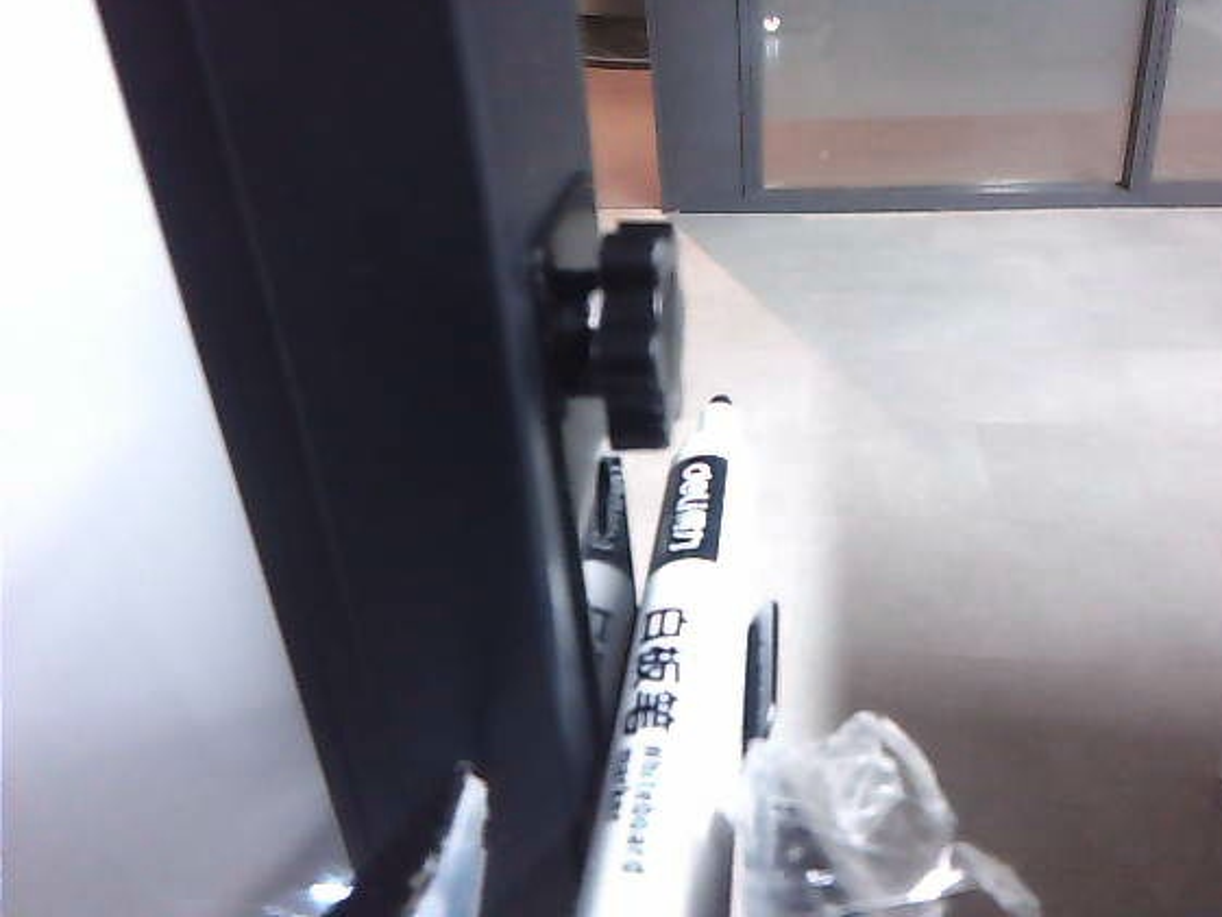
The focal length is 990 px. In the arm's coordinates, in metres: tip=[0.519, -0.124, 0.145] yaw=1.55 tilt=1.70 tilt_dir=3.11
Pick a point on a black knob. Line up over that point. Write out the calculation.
Black knob: at (637, 340)
Where the gripper would land: (616, 776)
Gap right in the image ≈ 0.005 m
Gap up in the image ≈ 0.007 m
Image right, in the arm's axes = (cos(yaw), sin(yaw)) = (cos(1.55), sin(1.55)) = (0.021, 1.000)
Image up, in the arm's axes = (-sin(yaw), cos(yaw)) = (-1.000, 0.021)
Move = gap right · image right + gap up · image up = 0.005 · (0.021, 1.000) + 0.007 · (-1.000, 0.021) = (-0.007, 0.005) m
New position = tip + move = (0.519, -0.124) + (-0.007, 0.005) = (0.512, -0.119) m
Length of the move = √((-0.007)² + 0.005²) = 0.009 m
Lined up already (within 0.02 m)? 0.009 < 0.02, so yes
